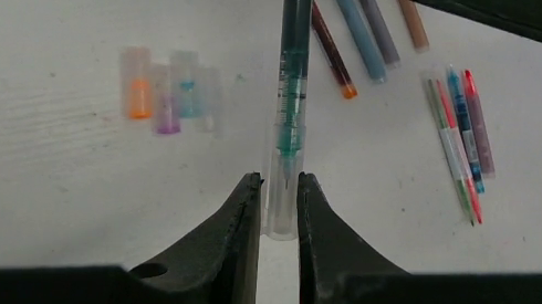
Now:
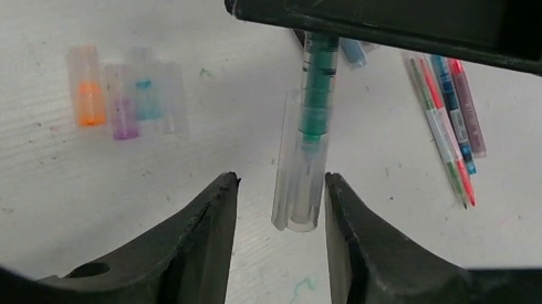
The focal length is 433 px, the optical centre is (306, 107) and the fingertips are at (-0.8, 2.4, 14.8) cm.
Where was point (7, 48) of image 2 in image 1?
[72, 44]
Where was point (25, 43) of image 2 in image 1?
[88, 41]
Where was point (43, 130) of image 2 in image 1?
[97, 120]
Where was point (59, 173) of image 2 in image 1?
[108, 159]
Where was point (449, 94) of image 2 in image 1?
[463, 115]
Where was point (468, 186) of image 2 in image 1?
[476, 204]
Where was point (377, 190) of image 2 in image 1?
[390, 201]
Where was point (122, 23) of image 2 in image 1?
[172, 29]
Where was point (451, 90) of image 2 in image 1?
[465, 111]
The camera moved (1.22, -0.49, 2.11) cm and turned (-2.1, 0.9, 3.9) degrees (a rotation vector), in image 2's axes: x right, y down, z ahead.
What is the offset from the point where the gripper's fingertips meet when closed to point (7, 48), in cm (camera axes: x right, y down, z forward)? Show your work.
Match in image 1: (72, 44)
Lens distortion: small
Corrected for the turn = (72, 44) rotated by (2.1, -0.9, -3.9) degrees = (57, 44)
Shift in x = 57 − 7 = 50 px
Pixels from centre = 57 − 306 = -249 px
Depth = (focal length × move right − pixels from centre × move ahead) / shift = (433 × 1.22 − (-249) × 2.11) / 50 = (528.26 − (-525.39)) / 50 = 1053.65 / 50 = 21.1 cm
Right of the camera ≈ -14.9 cm
Down from the camera ≈ -2.9 cm
Offset = (right, down, depth) − fingertips = (-14.9, -2.9, 21.1) − (-0.8, 2.4, 14.8) = (-14.1, -5.3, 6.3) cm
Is that point where the fingertips would close? no
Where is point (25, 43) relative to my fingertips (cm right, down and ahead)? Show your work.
Match in image 1: (88, 41)
Lens distortion: small
Corrected for the turn = (88, 41) rotated by (2.1, -0.9, -3.9) degrees = (74, 40)
Shift in x = 74 − 25 = 49 px
Pixels from centre = 74 − 306 = -232 px
Depth = (focal length × move right − pixels from centre × move ahead) / shift = (433 × 1.22 − (-232) × 2.11) / 49 = (528.26 − (-489.52)) / 49 = 1017.78 / 49 = 20.8 cm
Right of the camera ≈ -13.7 cm
Down from the camera ≈ -3.1 cm
Offset = (right, down, depth) − fingertips = (-13.7, -3.1, 20.8) − (-0.8, 2.4, 14.8) = (-12.9, -5.5, 6.0) cm
Is that point where the fingertips would close? no
